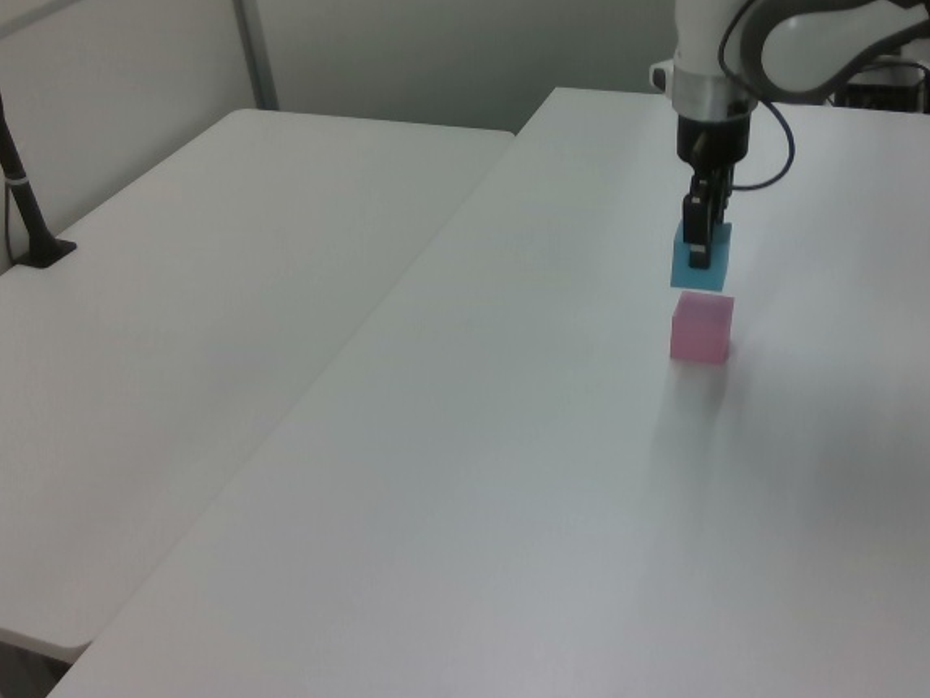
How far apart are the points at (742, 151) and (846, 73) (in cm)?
18.9
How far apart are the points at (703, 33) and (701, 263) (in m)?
0.259
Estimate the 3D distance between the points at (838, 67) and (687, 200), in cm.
22.6
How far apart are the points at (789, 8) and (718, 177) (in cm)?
24.6
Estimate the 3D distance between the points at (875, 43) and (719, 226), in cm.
33.8
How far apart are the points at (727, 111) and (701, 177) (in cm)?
8.0
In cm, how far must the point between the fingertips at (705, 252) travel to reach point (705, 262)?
3.6
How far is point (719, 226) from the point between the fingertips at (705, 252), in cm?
3.6
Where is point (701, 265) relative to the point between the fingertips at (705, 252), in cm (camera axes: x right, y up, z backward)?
-1.1, -1.8, 3.5
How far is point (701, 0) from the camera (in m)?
0.934
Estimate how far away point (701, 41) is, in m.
0.958
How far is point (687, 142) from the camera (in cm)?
103.6
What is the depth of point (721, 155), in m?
1.028
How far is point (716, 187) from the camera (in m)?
1.067
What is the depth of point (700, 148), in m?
1.029
